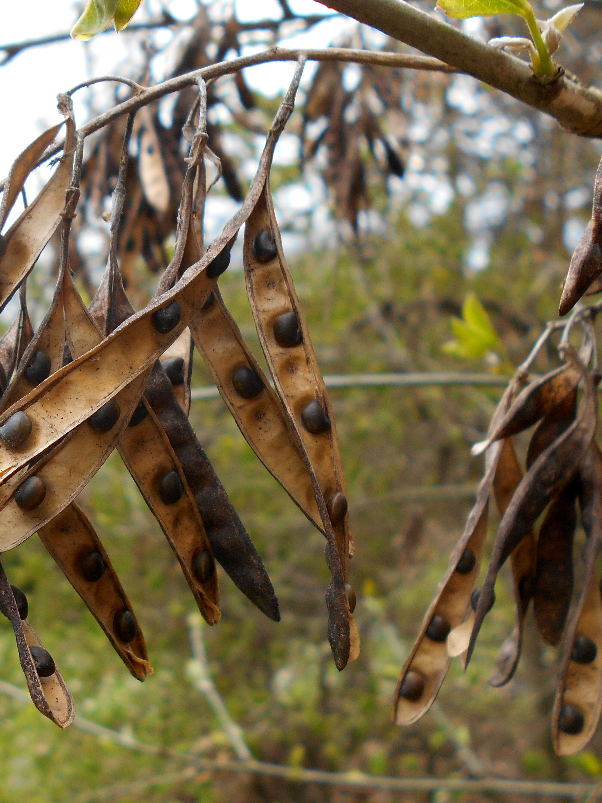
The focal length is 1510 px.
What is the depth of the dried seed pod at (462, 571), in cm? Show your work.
Edge pixels: (524, 373), (398, 724)
Physical size ≈ 5.7 cm
Size in pixels = √((524 − 398)² + (724 − 373)²) = 373 px
Distance = focal length × physical size / size in pixels = 1510 × 5.7 / 373 = 23.1 cm
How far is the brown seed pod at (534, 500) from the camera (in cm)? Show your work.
Edge pixels: (580, 358), (465, 665)
Physical size ≈ 5.0 cm
Size in pixels = √((580 − 465)² + (665 − 358)²) = 328 px
Distance = focal length × physical size / size in pixels = 1510 × 5.0 / 328 = 23.0 cm
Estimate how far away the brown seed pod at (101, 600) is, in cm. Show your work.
Edge pixels: (49, 521), (152, 672)
Physical size ≈ 2.6 cm
Size in pixels = √((152 − 49)² + (672 − 521)²) = 183 px
Distance = focal length × physical size / size in pixels = 1510 × 2.6 / 183 = 21.5 cm
